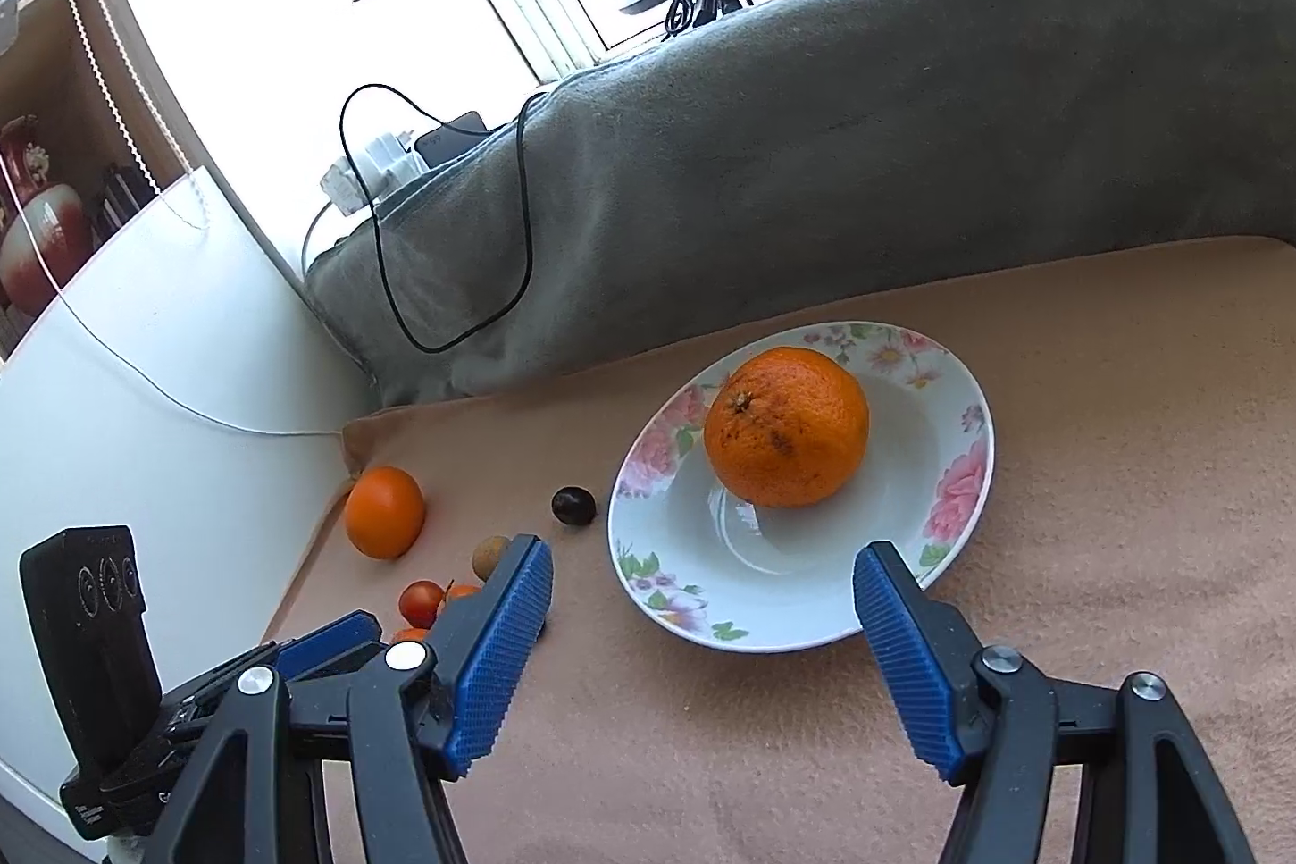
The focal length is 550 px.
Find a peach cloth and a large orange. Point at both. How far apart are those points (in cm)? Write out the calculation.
Peach cloth: at (682, 824), depth ≈ 16.3 cm
Large orange: at (786, 428), depth ≈ 21.9 cm
Gap in the image plane ≈ 15.3 cm
Depth gap = 21.9 - 16.3 = 5.6 cm
Distance = sqrt(gap in the image plane^2 + depth gap^2) = sqrt(15.3^2 + 5.6^2) = 16.3 cm
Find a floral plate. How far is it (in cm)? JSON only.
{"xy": [722, 569], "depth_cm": 23.7}
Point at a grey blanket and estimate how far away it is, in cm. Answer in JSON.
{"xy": [1054, 97], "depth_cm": 19.3}
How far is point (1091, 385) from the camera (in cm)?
21.1
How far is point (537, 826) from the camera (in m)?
0.180
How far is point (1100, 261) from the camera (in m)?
0.245
